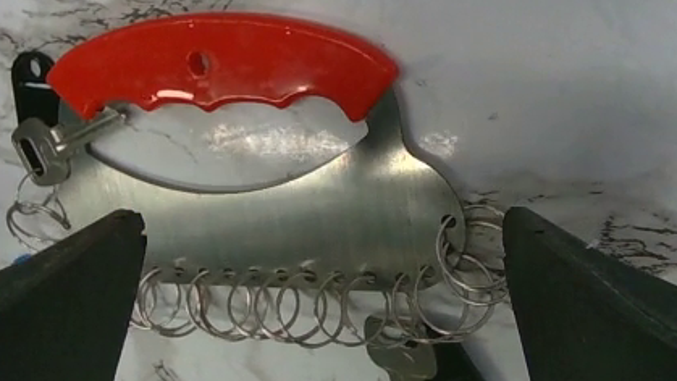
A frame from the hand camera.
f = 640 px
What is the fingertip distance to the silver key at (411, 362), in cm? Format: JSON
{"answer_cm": 7.3}
